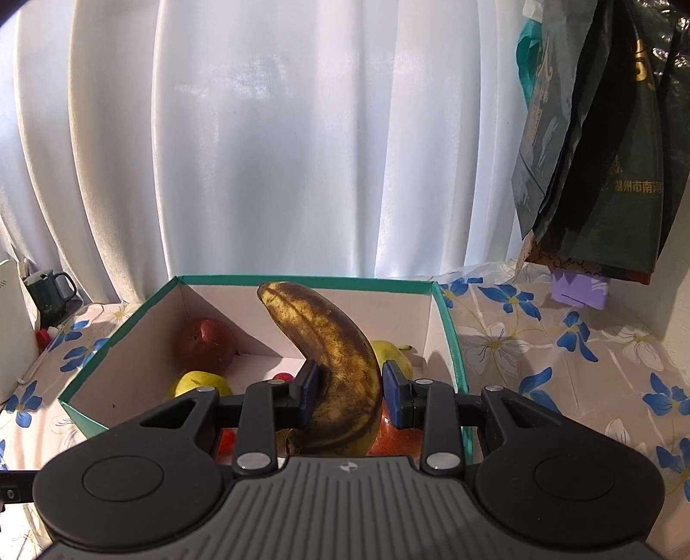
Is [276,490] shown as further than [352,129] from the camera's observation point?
No

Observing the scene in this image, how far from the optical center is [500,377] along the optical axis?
325mm

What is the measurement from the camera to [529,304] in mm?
446

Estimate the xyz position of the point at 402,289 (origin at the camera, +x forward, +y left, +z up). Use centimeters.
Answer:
(30.5, -5.1, 0.1)

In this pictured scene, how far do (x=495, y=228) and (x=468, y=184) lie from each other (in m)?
0.100

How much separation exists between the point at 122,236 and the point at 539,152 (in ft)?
1.925

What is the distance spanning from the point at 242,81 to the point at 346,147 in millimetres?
178

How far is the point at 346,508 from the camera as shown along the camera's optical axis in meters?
0.044

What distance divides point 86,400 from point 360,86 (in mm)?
478

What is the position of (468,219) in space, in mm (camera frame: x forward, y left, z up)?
(482, -193, 114)

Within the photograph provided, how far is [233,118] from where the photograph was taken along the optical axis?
0.374 metres

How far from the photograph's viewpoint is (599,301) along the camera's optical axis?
0.982ft

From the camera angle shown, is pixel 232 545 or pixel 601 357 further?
pixel 601 357

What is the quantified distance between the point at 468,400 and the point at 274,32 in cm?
46.5

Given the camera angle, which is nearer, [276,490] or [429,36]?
[276,490]

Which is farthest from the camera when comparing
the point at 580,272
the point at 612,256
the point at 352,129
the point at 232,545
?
the point at 352,129

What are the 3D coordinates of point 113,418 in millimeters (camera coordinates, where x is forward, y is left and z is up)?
(218, 214, -116)

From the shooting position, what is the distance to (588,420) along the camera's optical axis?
9.81 inches

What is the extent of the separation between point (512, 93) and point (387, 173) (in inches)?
9.40

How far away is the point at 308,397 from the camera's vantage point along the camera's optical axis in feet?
0.327

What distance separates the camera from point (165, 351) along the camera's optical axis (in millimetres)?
309

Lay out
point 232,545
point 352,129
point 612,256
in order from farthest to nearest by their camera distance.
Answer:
1. point 352,129
2. point 612,256
3. point 232,545

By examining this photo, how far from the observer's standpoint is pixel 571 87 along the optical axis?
0.186 m
